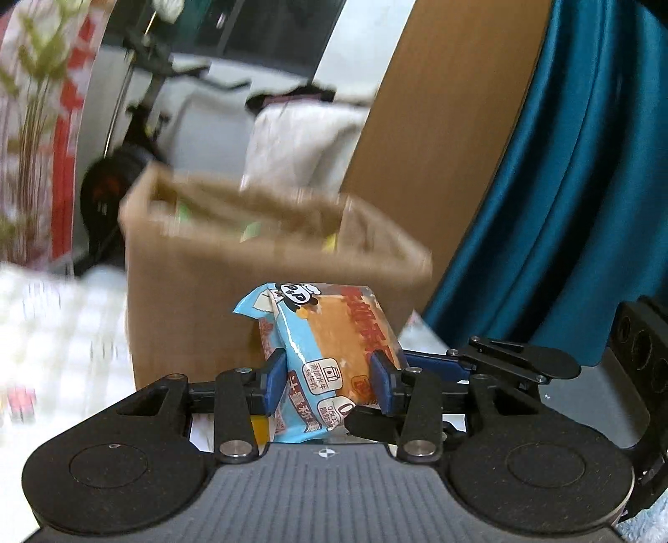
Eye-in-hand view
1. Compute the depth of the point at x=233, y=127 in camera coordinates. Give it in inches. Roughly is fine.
Approximately 45 in.
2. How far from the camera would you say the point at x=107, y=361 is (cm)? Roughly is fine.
Approximately 31 cm.
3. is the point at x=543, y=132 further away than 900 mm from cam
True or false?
False.
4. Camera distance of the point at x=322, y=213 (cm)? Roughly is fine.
Approximately 45 cm.
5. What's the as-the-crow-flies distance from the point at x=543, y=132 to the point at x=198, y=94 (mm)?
Approximately 1278 mm.
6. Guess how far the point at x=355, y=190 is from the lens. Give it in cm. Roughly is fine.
Approximately 65 cm.
